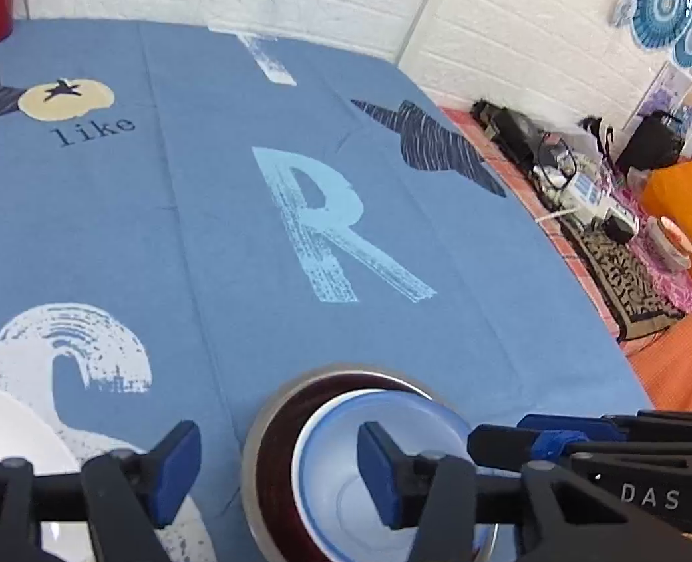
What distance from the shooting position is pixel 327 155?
0.525 meters

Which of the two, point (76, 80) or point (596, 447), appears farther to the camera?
point (76, 80)

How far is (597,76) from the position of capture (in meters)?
1.096

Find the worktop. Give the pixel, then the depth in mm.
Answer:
[159,243], 349 mm

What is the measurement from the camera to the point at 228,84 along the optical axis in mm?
569

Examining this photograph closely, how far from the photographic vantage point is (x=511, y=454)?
184mm

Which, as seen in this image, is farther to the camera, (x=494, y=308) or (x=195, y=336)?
(x=494, y=308)

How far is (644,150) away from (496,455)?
1.478 meters

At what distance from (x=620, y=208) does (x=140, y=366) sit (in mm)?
1074

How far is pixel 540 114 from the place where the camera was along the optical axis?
1137 millimetres

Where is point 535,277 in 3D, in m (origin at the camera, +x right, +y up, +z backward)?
(0.210, 0.006, -0.523)

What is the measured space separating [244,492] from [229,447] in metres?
0.060

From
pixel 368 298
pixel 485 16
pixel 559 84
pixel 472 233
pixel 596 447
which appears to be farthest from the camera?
pixel 559 84

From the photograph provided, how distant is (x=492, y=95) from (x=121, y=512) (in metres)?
1.137

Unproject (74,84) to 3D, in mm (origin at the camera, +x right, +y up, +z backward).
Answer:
(-293, 224, -462)

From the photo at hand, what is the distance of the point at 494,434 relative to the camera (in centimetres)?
19.2

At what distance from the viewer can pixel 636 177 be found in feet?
4.022

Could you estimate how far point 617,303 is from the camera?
74.8cm
